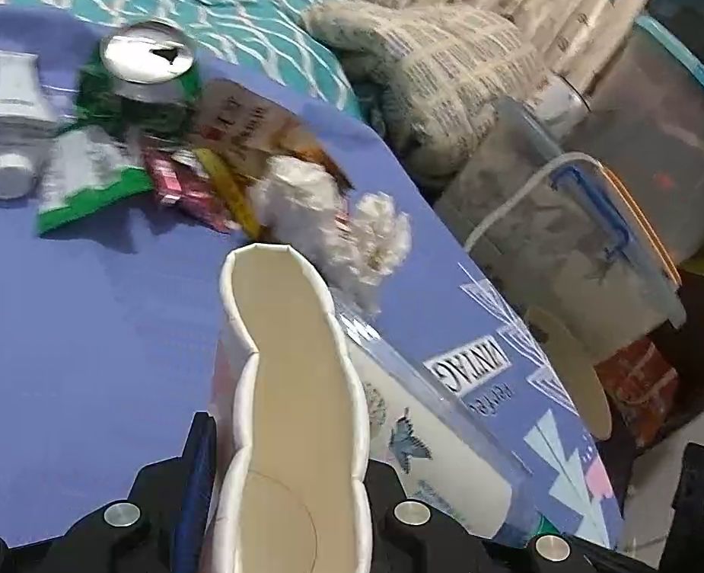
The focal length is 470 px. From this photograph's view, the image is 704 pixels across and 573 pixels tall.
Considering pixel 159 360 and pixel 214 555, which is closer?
pixel 214 555

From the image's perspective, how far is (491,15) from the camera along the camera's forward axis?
39.70 inches

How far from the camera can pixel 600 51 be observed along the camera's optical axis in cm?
110.9

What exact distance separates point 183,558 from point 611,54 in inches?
58.87

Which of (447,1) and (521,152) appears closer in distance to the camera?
(521,152)

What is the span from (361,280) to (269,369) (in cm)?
20.6

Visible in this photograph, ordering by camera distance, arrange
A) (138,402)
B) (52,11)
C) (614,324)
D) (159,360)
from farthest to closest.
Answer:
(614,324), (52,11), (159,360), (138,402)

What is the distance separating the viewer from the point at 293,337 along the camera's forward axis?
108mm

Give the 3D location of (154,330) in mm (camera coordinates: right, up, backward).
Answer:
(-99, -22, -219)

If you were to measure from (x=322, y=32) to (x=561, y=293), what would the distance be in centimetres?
66.1

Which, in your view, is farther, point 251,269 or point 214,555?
point 251,269

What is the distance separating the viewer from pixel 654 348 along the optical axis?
4.058 ft

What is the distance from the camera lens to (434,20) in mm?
887

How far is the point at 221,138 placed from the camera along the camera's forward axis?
12.11 inches

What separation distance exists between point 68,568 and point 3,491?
0.365 ft

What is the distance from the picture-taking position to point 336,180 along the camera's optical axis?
1.000 ft

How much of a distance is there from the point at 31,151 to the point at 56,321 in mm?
105

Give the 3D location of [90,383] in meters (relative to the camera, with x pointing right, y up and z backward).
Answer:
(-0.112, -0.042, -0.177)

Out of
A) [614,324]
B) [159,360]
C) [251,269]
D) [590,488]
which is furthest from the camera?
[614,324]

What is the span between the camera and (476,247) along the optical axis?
79.2cm

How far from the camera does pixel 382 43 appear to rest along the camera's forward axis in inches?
28.86

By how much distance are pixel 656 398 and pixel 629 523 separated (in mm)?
411

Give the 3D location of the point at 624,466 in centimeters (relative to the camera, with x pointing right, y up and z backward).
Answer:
(73.9, -44.4, -101.2)
